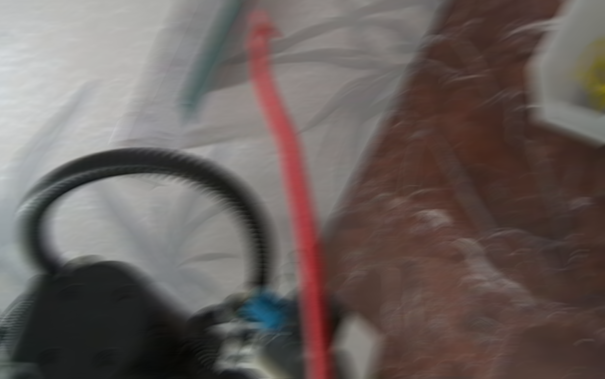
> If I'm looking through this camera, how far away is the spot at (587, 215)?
Approx. 39.1 centimeters.
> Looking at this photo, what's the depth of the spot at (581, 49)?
Approx. 39.4 centimeters.
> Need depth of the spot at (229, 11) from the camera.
Approx. 51.3 centimeters.
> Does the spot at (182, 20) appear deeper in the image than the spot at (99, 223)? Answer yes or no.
No.
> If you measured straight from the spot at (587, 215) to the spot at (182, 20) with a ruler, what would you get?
Approx. 56.1 centimeters.
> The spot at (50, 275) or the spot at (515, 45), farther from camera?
The spot at (515, 45).
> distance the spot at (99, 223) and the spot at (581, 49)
Approx. 75.7 centimeters.
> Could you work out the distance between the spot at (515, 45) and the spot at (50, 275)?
Approx. 56.7 centimeters.
